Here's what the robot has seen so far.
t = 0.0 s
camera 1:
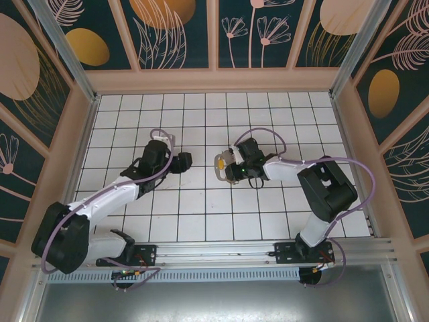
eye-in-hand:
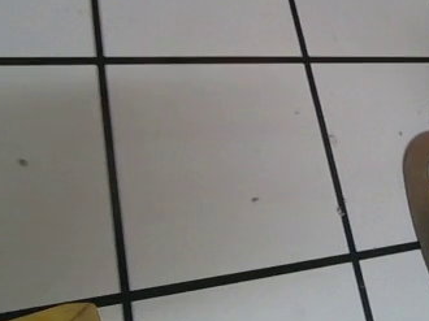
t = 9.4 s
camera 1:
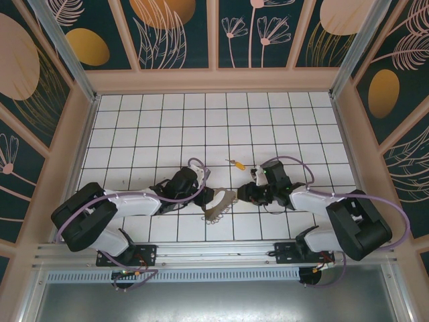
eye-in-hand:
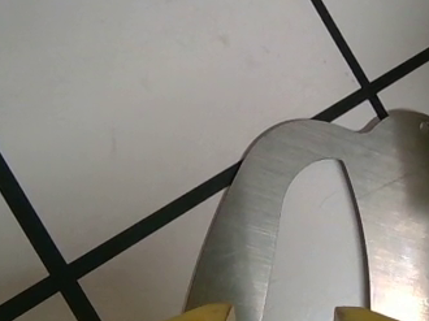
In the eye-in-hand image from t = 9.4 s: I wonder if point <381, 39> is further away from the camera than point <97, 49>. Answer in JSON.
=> {"result": true}
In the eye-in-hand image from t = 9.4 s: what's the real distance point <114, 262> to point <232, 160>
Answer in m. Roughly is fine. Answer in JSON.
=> {"result_m": 0.04}
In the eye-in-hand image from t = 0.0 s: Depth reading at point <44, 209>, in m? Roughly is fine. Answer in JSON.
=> {"result_m": 0.20}
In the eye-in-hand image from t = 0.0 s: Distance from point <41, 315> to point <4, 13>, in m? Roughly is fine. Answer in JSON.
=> {"result_m": 0.17}
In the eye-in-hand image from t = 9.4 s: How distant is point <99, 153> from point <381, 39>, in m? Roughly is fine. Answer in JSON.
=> {"result_m": 0.10}
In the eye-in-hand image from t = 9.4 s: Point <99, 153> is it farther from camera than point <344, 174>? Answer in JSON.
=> {"result": false}
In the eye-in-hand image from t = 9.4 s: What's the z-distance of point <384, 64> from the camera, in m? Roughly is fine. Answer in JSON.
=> {"result_m": 0.16}
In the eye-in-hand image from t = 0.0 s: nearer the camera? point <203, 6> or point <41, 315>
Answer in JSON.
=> {"result": "point <41, 315>"}
